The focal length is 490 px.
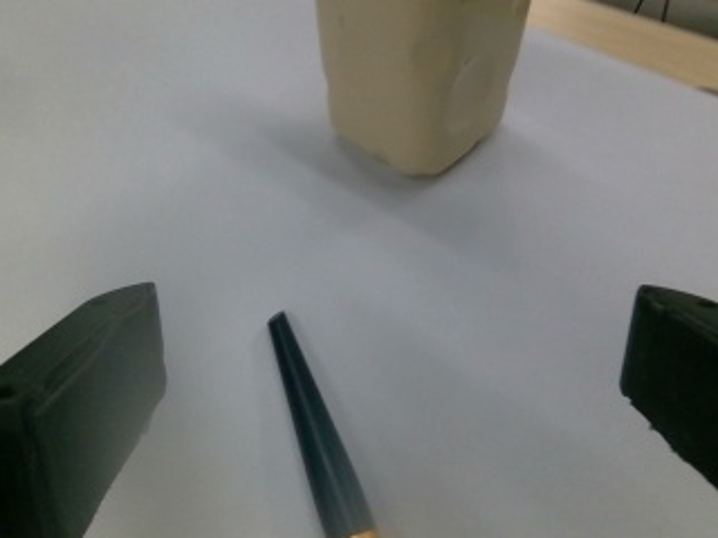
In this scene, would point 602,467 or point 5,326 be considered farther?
point 5,326

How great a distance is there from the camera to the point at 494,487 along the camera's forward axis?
175 mm

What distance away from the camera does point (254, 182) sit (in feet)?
0.891

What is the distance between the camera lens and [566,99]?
0.299 meters

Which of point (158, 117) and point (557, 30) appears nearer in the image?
point (158, 117)

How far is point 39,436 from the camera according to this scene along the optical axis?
0.056 metres

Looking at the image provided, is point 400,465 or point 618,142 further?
point 618,142

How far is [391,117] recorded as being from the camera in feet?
0.769

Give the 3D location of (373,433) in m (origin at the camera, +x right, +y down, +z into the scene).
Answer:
(0.005, 0.064, 0.188)

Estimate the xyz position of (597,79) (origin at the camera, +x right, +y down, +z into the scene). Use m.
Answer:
(0.151, -0.120, 0.309)

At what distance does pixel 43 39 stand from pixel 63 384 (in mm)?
429

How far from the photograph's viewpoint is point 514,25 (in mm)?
221

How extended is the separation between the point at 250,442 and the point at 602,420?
0.444 feet

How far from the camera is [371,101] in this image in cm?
23.8

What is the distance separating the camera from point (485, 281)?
0.742 ft

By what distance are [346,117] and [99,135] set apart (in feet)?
0.532

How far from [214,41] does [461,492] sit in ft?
1.129

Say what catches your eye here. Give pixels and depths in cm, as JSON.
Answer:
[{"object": "white tabletop", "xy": [99, 169], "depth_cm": 28.5}, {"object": "dark brush handle", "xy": [317, 433], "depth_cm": 17.7}, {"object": "cream square ceramic cup", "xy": [416, 77], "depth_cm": 20.8}]
